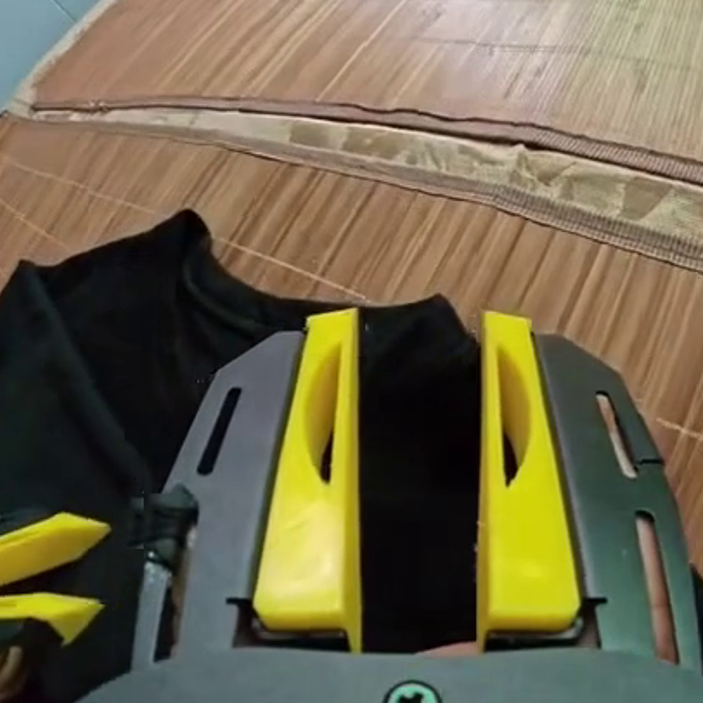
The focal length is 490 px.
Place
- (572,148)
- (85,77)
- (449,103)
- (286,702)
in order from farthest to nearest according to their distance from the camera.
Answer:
(85,77)
(449,103)
(572,148)
(286,702)

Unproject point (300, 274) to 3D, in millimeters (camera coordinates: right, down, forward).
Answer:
(-31, -46, 287)

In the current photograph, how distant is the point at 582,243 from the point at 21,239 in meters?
0.601

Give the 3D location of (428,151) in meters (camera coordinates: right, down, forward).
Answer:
(0.045, -0.121, 0.276)

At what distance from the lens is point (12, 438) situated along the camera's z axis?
1.175 feet

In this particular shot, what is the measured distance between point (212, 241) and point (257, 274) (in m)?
0.056

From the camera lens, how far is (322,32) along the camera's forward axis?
0.381 meters

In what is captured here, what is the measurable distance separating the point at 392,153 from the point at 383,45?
0.124 m

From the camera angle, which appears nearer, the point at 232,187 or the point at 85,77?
the point at 232,187

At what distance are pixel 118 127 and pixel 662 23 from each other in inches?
21.11

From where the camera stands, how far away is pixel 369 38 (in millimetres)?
347

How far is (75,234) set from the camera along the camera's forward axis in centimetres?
44.0

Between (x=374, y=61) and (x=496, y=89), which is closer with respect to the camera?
(x=496, y=89)

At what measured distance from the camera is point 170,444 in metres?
0.279

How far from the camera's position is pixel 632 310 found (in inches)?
7.66

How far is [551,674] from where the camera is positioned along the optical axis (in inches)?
1.77

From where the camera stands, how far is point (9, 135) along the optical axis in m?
0.727

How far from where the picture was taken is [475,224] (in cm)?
24.6

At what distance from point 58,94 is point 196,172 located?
55.2cm

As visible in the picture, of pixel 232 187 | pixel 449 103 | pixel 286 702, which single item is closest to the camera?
pixel 286 702

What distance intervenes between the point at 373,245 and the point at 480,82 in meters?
0.134

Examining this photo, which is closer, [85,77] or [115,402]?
[115,402]

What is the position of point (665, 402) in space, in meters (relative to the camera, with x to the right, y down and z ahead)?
(0.132, 0.022, 0.177)
